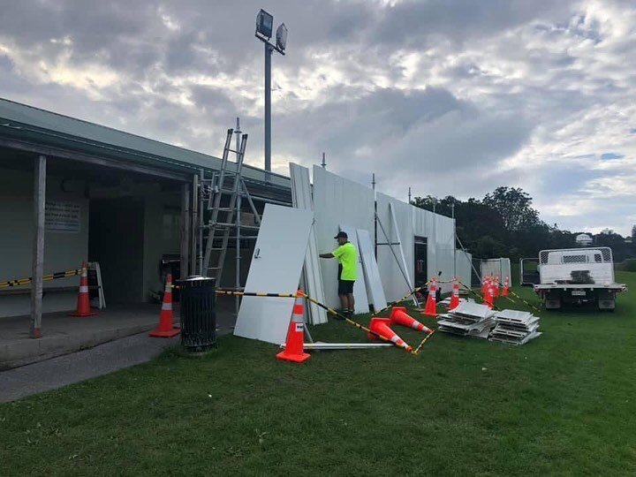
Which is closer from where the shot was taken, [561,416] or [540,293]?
[561,416]

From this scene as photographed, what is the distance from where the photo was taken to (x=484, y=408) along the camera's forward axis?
4.48m

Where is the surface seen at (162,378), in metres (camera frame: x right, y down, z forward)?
(-1.81, 1.64, 5.13)

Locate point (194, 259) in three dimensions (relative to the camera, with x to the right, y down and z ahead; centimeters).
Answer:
(-239, 40, 851)

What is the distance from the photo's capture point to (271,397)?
15.1 ft

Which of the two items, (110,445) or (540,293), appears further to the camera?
(540,293)

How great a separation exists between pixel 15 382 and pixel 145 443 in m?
2.58

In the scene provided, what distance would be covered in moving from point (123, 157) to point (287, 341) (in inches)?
161

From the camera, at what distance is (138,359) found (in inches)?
236

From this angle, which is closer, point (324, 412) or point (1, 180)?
point (324, 412)

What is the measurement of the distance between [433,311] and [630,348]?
433 cm

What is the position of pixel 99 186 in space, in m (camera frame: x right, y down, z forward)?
(-5.11, -1.21, 10.24)

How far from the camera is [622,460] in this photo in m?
3.44

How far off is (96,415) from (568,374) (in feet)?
18.7

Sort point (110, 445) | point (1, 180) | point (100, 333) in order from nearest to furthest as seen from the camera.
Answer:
point (110, 445), point (100, 333), point (1, 180)

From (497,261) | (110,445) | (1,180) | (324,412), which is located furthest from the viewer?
(497,261)

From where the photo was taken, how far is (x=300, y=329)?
6117 millimetres

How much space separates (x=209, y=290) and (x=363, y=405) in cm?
273

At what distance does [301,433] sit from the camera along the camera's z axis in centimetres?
380

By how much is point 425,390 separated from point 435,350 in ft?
6.82

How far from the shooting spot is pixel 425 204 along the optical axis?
52.1 m

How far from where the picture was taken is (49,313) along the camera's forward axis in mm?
8828

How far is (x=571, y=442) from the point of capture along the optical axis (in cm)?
374
